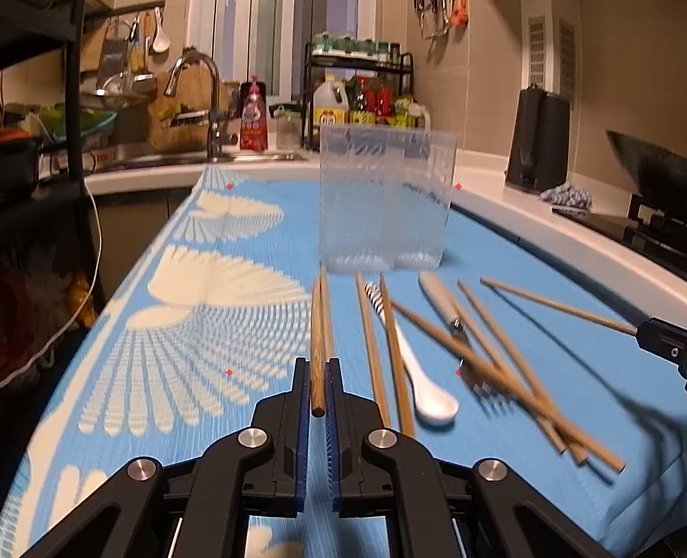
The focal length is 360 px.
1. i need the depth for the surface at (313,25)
approximately 119.9 cm
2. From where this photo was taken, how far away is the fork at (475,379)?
approximately 22.1 cm
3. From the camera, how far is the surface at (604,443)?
approximately 16.1 cm
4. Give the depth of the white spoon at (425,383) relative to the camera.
approximately 21.1 cm
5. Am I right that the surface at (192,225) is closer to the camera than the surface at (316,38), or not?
yes
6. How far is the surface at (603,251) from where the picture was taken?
approximately 34.6 cm
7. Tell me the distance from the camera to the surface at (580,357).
approximately 24.6 cm
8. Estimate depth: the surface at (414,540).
approximately 4.9 cm
